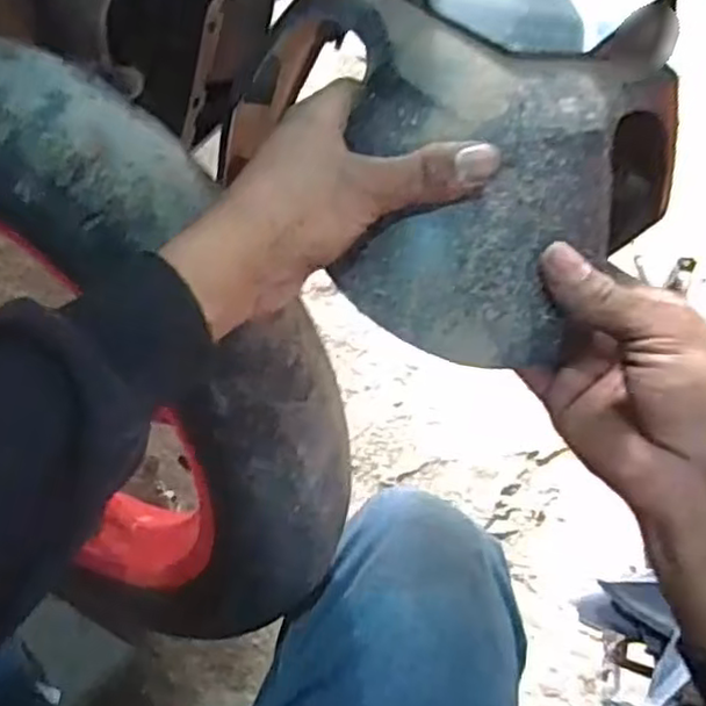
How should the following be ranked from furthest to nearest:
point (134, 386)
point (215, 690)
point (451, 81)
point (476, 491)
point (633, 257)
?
1. point (633, 257)
2. point (476, 491)
3. point (215, 690)
4. point (451, 81)
5. point (134, 386)

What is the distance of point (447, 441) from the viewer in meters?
0.884

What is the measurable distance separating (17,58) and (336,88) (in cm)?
18.5

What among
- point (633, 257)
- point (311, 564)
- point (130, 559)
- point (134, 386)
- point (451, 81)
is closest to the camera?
point (134, 386)

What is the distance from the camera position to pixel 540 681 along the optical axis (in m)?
0.796

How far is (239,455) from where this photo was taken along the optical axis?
42.6 centimetres

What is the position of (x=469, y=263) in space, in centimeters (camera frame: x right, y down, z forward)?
(4.7, -3.7, 32.6)

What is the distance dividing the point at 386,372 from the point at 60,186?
1.910 ft

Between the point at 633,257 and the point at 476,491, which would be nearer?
the point at 476,491

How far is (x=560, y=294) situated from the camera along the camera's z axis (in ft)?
1.100

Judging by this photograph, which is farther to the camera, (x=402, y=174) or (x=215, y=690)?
(x=215, y=690)

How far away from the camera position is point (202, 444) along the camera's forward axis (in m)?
0.429

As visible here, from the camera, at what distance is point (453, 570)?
562 millimetres

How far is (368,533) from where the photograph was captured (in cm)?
59.9

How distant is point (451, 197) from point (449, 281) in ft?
0.115

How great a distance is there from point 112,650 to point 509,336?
0.594 meters

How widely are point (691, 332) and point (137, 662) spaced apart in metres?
0.629

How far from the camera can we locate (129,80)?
0.501 meters

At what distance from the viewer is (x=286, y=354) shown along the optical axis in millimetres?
425

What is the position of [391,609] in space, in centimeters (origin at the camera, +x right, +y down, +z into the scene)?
(2.6, 18.2, 54.3)

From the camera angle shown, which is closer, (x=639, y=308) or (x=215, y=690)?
(x=639, y=308)

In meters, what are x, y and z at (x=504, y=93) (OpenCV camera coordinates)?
(0.066, -0.116, 0.359)

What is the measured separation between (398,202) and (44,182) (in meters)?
0.186
